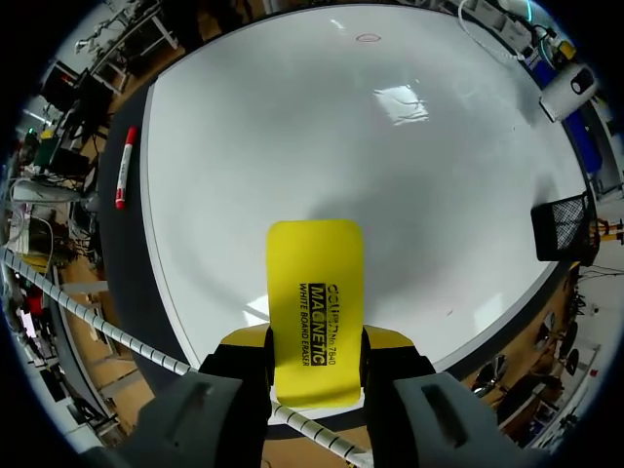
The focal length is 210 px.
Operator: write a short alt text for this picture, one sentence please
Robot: a gripper holds a magnetic whiteboard eraser above a shiny white surface in a cluttered room.
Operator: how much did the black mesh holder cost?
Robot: can't tell that from a photo
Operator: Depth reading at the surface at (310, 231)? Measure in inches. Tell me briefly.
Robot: Depth: 3.8 inches.
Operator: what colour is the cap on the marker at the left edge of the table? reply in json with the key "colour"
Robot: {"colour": "red"}
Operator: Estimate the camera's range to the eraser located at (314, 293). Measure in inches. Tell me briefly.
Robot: Roughly 3.6 inches.
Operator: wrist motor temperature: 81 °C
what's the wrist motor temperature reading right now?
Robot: 81 °c
